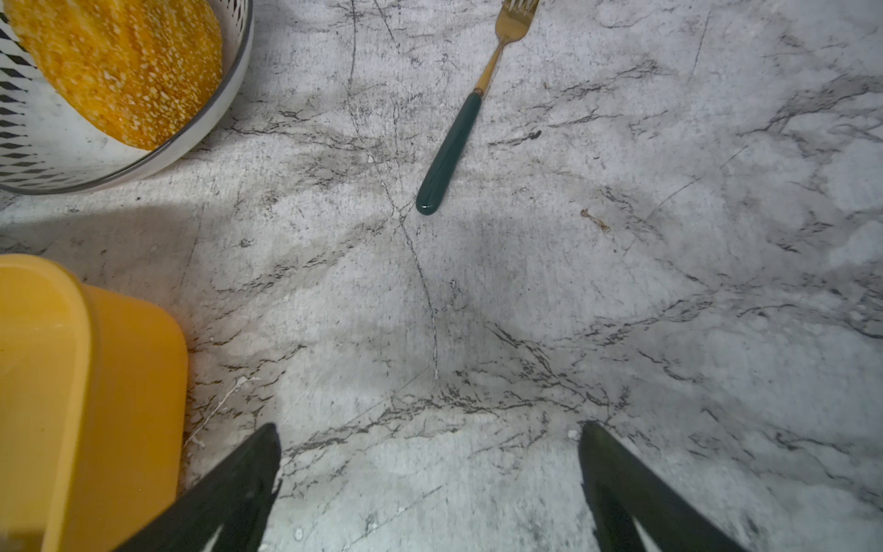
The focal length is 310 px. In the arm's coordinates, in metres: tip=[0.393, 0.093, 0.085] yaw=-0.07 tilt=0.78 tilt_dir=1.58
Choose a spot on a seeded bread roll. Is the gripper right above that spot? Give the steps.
Seeded bread roll: at (127, 58)
Where the gripper would land: (442, 416)
Error right in the picture: about -0.167 m
Error up in the picture: about 0.169 m
Picture right, in the arm's axes = (cos(yaw), sin(yaw)) = (cos(-0.07), sin(-0.07)) = (0.998, -0.070)
Picture up, in the arm's axes = (-sin(yaw), cos(yaw)) = (0.070, 0.998)
Move = error right * picture right + error up * picture up = -0.167 * (0.998, -0.070) + 0.169 * (0.070, 0.998) = (-0.155, 0.180) m
New position = tip + move = (0.393, 0.093) + (-0.155, 0.180) = (0.238, 0.273) m
Distance to move = sqrt((-0.155)^2 + 0.180^2) = 0.238 m
Lined up (within 0.02 m)? 0.238 >= 0.02, so no
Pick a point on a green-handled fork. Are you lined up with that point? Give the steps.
Green-handled fork: at (513, 25)
Where the gripper would land: (442, 416)
Error right in the picture: about 0.053 m
Error up in the picture: about 0.246 m
Picture right, in the arm's axes = (cos(yaw), sin(yaw)) = (cos(-0.07), sin(-0.07)) = (0.998, -0.070)
Picture up, in the arm's axes = (-sin(yaw), cos(yaw)) = (0.070, 0.998)
Move = error right * picture right + error up * picture up = 0.053 * (0.998, -0.070) + 0.246 * (0.070, 0.998) = (0.070, 0.242) m
New position = tip + move = (0.393, 0.093) + (0.070, 0.242) = (0.463, 0.335) m
Distance to move = sqrt(0.070^2 + 0.242^2) = 0.252 m
Lined up (within 0.02 m)? 0.252 >= 0.02, so no
